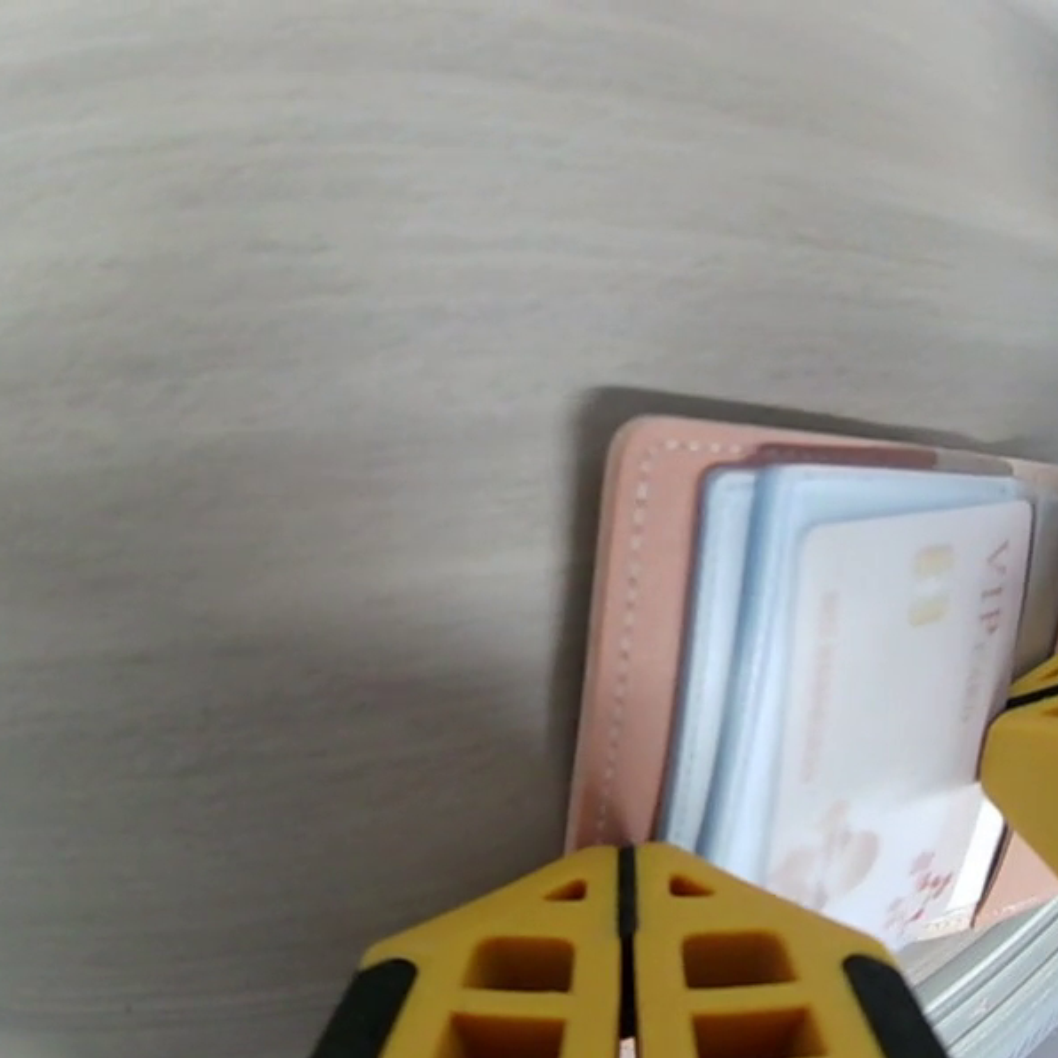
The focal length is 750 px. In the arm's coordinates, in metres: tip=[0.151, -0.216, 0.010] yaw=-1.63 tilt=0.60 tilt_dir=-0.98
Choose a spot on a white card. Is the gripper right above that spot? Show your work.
White card: at (888, 694)
Spot straight below the gripper: (602, 868)
Error right in the picture ≈ 0.041 m
Error up in the picture ≈ 0.021 m
Picture right, in the arm's axes = (cos(yaw), sin(yaw)) = (cos(-1.63), sin(-1.63)) = (-0.059, -0.998)
Picture up, in the arm's axes = (-sin(yaw), cos(yaw)) = (0.998, -0.059)
Move = error right × picture right + error up × picture up = 0.041 × (-0.059, -0.998) + 0.021 × (0.998, -0.059) = (0.019, -0.042) m
Goal = tip + move = (0.151, -0.216) + (0.019, -0.042) = (0.170, -0.258) m
Length of the move = √(0.019² + (-0.042)²) = 0.046 m
Lined up (within 0.02 m)? 0.046 ≥ 0.02, so no
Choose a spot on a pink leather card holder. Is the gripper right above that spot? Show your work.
Pink leather card holder: at (639, 586)
Spot straight below the gripper: (602, 868)
Error right in the picture ≈ 0.002 m
Error up in the picture ≈ 0.041 m
Picture right, in the arm's axes = (cos(yaw), sin(yaw)) = (cos(-1.63), sin(-1.63)) = (-0.059, -0.998)
Picture up, in the arm's axes = (-sin(yaw), cos(yaw)) = (0.998, -0.059)
Move = error right × picture right + error up × picture up = 0.002 × (-0.059, -0.998) + 0.041 × (0.998, -0.059) = (0.041, -0.004) m
Goal = tip + move = (0.151, -0.216) + (0.041, -0.004) = (0.192, -0.220) m
Length of the move = √(0.041² + (-0.004)²) = 0.041 m
Lined up (within 0.02 m)? 0.041 ≥ 0.02, so no
